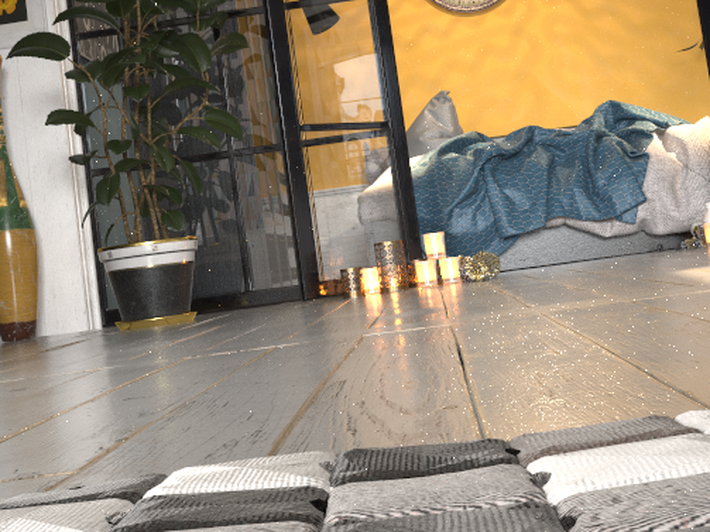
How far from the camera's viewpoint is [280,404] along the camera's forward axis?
1275 millimetres

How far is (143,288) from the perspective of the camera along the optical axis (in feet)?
14.3

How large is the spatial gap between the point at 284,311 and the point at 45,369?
5.52 ft

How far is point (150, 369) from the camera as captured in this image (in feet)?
6.83

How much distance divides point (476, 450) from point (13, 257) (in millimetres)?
4245

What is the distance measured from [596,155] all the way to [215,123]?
1835mm

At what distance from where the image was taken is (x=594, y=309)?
2127 mm

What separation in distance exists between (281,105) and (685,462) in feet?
13.6

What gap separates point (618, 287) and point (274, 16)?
230cm

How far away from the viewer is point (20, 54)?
4280 millimetres

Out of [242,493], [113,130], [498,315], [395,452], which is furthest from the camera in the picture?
[113,130]

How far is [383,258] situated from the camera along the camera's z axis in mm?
4948

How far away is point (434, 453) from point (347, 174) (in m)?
4.17

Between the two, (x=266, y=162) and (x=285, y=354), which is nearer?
(x=285, y=354)

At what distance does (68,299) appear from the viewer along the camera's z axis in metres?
5.02

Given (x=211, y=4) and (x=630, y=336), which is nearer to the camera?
(x=630, y=336)

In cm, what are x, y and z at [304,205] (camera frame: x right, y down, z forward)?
(-19, -23, 469)

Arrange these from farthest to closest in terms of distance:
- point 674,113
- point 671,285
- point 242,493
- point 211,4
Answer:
1. point 674,113
2. point 211,4
3. point 671,285
4. point 242,493

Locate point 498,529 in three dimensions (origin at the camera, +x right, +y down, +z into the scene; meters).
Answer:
(0.06, 0.10, 0.50)

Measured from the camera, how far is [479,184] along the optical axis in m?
5.51

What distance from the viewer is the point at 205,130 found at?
14.8 ft

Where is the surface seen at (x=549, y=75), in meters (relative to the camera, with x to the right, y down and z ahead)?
(1.21, -1.18, 7.68)

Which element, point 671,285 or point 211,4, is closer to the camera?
point 671,285
